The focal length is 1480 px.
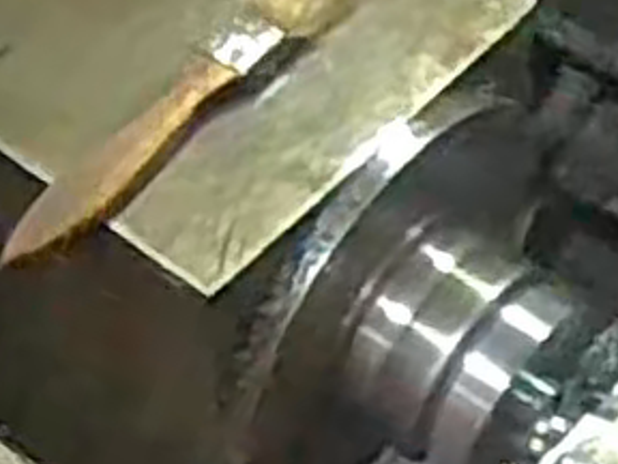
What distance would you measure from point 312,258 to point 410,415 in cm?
6.5

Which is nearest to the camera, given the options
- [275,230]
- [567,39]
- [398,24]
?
[275,230]

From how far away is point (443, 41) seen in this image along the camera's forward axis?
18.03 inches

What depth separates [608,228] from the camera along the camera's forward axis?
0.80m

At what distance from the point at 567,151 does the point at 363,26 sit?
11.65 inches

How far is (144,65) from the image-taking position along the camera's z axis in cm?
50.1

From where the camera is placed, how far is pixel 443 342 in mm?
450

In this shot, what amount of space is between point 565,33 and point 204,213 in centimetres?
32.0

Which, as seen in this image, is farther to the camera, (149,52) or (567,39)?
(567,39)

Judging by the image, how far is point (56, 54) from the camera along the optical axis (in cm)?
49.4

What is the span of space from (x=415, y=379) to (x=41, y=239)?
123mm

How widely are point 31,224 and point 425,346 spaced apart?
0.416 ft

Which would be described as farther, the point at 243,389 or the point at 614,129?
the point at 614,129

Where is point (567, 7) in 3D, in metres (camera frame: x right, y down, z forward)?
(0.118, -0.102, 0.682)

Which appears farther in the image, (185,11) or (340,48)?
(185,11)

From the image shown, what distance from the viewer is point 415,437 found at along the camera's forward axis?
455 millimetres

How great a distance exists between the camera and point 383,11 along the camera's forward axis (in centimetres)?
46.4

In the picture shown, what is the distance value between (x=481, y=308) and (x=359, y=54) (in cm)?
8.5

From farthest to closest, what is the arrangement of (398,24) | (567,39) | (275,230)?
(567,39) → (398,24) → (275,230)

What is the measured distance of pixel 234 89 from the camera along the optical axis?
0.44 meters

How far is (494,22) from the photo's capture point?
46.6 centimetres

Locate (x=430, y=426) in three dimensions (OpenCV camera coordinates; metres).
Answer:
(0.037, 0.059, 0.450)

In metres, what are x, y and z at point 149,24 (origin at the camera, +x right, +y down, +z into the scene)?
(-0.054, -0.070, 0.503)
